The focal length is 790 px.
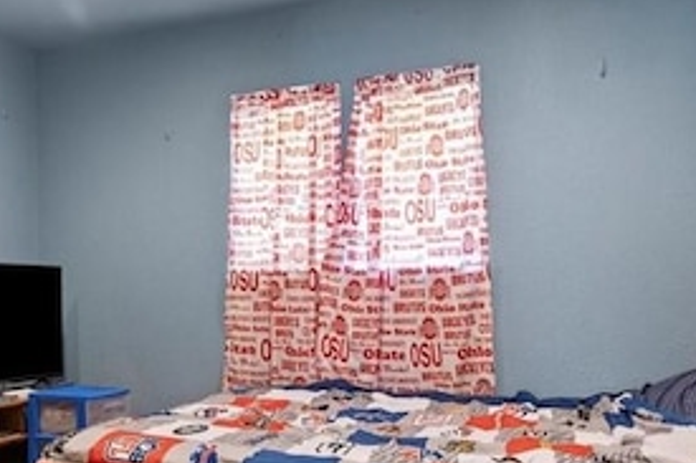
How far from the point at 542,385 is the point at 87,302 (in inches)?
100

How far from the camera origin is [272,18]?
14.1ft

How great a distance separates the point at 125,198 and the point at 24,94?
0.92 metres

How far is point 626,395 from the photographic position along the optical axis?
3.36 m

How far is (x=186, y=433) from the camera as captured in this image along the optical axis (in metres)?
2.47

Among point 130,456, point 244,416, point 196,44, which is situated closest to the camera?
point 130,456

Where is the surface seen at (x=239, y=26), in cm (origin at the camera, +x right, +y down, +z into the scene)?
(-61, -111, 436)

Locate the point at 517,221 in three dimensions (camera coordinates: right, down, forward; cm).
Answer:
(76, -4, 387)

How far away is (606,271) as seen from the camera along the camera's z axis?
374cm

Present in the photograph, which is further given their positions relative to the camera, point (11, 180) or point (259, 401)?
point (11, 180)

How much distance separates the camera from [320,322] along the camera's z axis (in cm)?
399

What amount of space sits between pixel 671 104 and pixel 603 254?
27.1 inches

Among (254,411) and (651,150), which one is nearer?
(254,411)

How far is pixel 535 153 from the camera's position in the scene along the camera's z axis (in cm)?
387

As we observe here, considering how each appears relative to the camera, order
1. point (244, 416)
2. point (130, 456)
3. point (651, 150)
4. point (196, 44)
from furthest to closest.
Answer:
1. point (196, 44)
2. point (651, 150)
3. point (244, 416)
4. point (130, 456)

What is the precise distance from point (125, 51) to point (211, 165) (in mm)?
905

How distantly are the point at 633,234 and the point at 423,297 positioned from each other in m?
0.94

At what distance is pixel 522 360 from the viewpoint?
150 inches

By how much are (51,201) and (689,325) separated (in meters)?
3.45

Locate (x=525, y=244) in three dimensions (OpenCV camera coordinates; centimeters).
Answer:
(79, 7, 385)

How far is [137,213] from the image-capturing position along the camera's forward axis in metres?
4.47

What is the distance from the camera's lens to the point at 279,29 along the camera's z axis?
14.1 ft

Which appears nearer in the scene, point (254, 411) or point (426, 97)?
point (254, 411)
